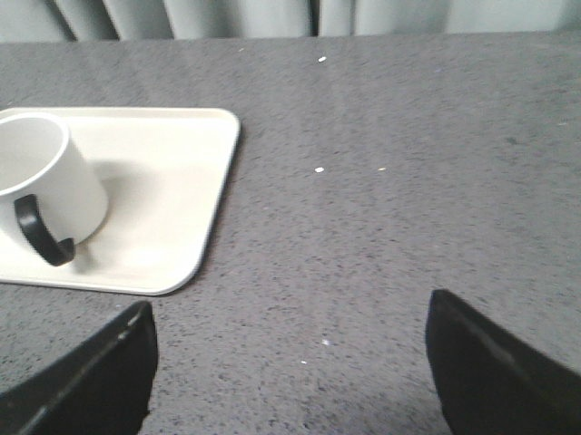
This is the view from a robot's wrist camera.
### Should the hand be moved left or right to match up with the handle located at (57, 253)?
Left!

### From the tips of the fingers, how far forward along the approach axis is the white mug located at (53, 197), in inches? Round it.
Still 9 in.

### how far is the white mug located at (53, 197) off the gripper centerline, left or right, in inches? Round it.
Should be 7 in left.

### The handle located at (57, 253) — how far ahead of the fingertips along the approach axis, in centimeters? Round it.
About 20 cm.

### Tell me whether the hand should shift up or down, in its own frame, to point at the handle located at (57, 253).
Move down.

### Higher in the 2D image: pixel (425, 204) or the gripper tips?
Pixel (425, 204) is higher in the 2D image.

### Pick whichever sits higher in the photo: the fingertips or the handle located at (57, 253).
The handle located at (57, 253) is higher in the photo.

